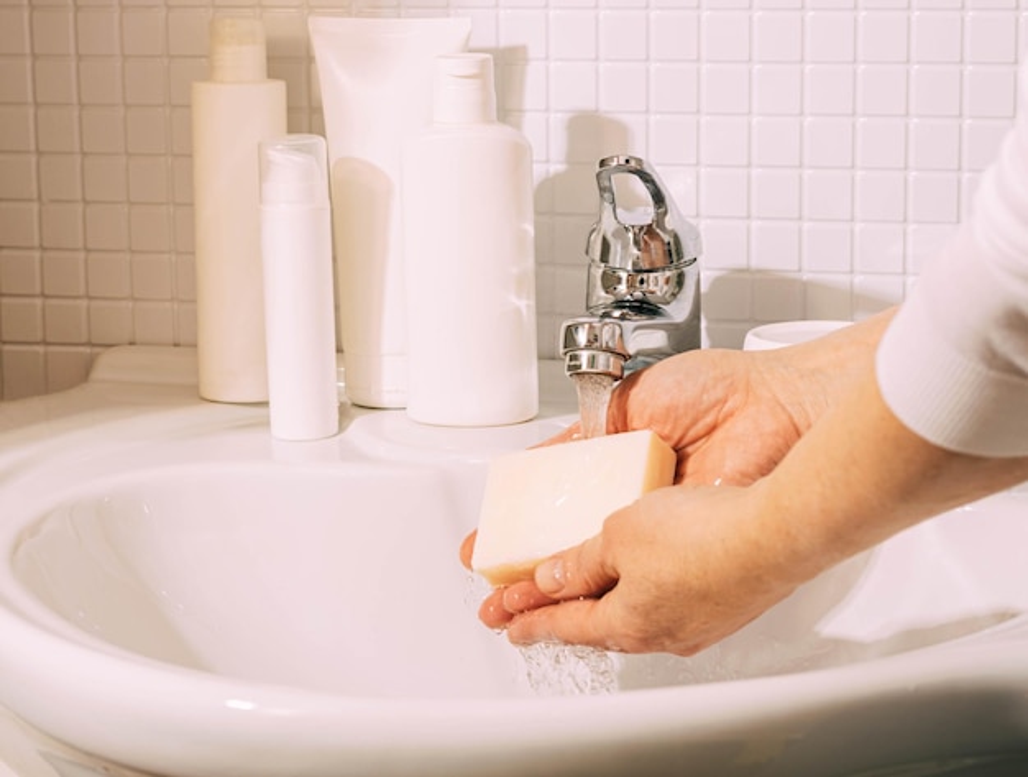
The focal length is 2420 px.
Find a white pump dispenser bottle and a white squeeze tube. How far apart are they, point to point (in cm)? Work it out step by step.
White pump dispenser bottle: at (232, 207), depth: about 118.2 cm
White squeeze tube: at (371, 178), depth: about 117.6 cm
Offset across the image: about 7.0 cm
Depth offset = 118.2 - 117.6 = 0.6 cm
Straight-line distance = sqrt(offset across the image^2 + depth offset^2) = sqrt(7.0^2 + 0.6^2) = 7.0 cm
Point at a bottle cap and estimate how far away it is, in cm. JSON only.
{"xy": [294, 171], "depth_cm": 112.2}
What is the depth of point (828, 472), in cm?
82.8
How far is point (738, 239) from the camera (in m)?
1.216
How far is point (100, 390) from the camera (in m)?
1.252
